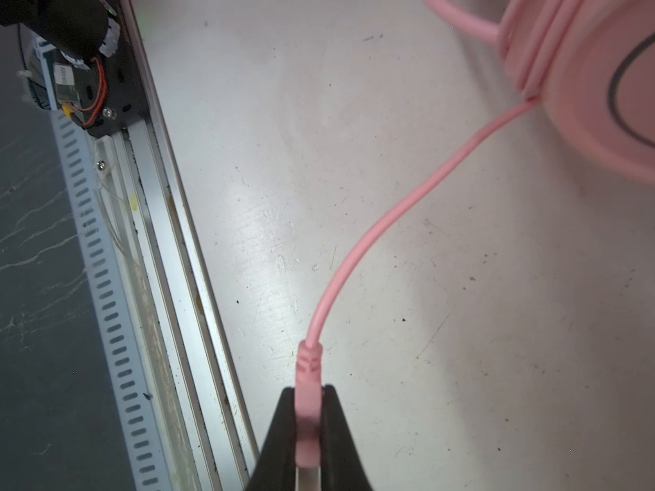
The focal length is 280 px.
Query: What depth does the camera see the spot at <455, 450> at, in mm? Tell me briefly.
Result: 227mm from the camera.
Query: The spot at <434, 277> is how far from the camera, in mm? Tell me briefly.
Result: Roughly 235mm.
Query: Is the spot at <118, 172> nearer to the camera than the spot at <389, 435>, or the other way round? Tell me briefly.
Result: Pretty sure it's the spot at <389, 435>.
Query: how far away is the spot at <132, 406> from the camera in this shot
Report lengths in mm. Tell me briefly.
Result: Around 260mm.
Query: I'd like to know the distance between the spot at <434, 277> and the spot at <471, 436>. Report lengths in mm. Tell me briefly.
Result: I get 119mm.
